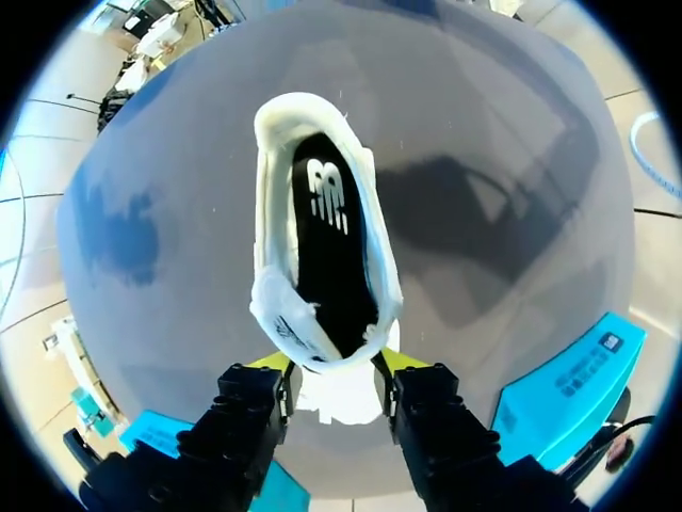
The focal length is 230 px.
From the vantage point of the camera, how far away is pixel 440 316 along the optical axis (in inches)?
8.73

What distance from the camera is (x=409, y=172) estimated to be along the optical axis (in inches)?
7.87

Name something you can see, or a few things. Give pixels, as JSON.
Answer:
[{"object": "black insole", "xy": [330, 257]}]

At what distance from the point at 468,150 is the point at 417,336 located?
0.210 metres

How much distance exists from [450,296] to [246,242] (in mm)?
222

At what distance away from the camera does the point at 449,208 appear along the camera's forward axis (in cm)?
20.3

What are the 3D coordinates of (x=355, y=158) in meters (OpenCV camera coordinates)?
(0.009, -0.055, 0.113)

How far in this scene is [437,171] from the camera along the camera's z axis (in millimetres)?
197

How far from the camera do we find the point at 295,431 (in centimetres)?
26.7

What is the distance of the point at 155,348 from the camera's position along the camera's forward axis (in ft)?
0.863

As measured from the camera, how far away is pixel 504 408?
21.9 centimetres

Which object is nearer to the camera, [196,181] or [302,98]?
[302,98]

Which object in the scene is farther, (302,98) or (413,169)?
(413,169)

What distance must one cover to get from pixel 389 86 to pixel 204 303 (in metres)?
0.328

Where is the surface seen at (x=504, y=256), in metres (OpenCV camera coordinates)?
(0.188, -0.005, 0.206)

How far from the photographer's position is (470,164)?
19.3 centimetres

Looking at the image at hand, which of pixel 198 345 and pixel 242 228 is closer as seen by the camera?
pixel 242 228
